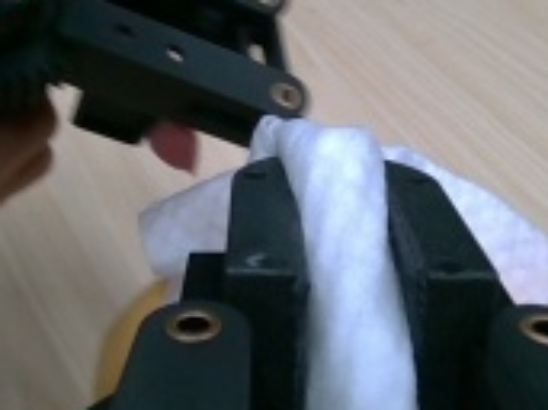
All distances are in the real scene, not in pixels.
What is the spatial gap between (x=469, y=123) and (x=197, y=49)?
25.3 centimetres

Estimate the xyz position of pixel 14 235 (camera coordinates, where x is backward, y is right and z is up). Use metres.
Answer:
(-0.258, -0.097, -0.011)

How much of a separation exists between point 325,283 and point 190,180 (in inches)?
7.69

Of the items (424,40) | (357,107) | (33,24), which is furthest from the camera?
(424,40)

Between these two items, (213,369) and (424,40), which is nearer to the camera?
(213,369)

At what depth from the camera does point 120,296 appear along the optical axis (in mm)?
248

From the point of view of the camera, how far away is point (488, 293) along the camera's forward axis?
88 millimetres

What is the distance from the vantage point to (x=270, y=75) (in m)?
0.12

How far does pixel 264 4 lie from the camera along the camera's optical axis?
0.13 meters

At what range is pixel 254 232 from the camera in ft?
0.32

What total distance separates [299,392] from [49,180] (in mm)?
211

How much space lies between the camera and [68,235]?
26.3 cm

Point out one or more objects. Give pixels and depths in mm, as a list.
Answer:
- white wipe [334, 177]: 109 mm

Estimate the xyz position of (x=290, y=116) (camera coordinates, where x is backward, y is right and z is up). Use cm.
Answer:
(-12.3, 0.3, 1.6)

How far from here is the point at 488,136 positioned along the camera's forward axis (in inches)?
13.34

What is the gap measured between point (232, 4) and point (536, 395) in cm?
8.7

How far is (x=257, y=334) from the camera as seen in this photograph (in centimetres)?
8.9

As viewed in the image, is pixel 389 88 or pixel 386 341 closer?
pixel 386 341
